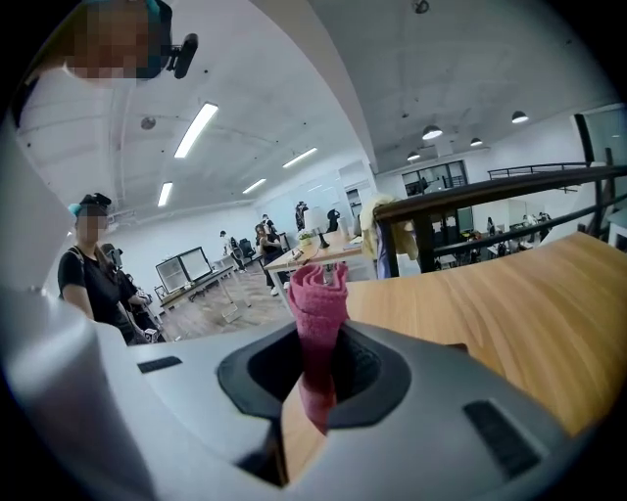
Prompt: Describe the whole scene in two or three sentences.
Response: This is a wide, fisheye view of a large, bright indoor room with pale walls, ceiling lights and several tables. A gripper is in the foreground beside a wooden surface with a dark rail, and several people are standing around the room. One person in a dark top and headgear stands on the left.

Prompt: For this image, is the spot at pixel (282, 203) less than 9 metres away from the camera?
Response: Yes

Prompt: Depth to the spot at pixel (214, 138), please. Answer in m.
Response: It's roughly 2.54 metres from the lens.

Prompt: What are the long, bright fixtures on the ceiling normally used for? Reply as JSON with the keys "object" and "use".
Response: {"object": "ceiling light", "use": "lighting up a room"}

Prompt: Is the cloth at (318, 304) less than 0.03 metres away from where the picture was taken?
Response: No

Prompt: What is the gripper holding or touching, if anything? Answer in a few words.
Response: A rolled or folded pink cloth.

